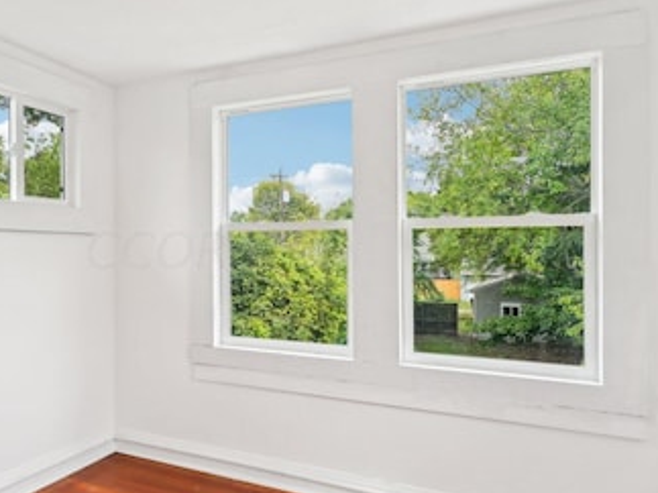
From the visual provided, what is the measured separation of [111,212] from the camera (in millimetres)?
3601

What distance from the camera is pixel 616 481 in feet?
9.02

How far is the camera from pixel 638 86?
2.72m

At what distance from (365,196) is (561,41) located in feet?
3.59

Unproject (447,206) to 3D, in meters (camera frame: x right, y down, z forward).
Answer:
(0.56, -0.20, 3.10)

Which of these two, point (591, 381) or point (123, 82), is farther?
point (123, 82)

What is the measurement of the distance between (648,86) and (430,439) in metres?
1.83

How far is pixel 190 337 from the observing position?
11.3ft

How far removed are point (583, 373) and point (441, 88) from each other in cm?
151

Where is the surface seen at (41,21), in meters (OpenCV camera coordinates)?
(-1.38, -1.08, 2.56)

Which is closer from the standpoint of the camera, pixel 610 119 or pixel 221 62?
pixel 610 119

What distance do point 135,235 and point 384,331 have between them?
1676mm

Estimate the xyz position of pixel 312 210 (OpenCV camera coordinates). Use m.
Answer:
(-0.12, -0.20, 3.35)

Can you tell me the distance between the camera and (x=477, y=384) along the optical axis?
9.63 feet

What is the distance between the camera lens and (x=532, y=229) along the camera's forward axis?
2996mm

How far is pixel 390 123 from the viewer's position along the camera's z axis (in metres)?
3.10

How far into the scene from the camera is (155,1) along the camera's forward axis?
8.07ft

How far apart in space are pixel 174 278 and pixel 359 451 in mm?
1468

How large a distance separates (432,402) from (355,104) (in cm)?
157

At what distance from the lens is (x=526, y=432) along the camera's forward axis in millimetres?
2876
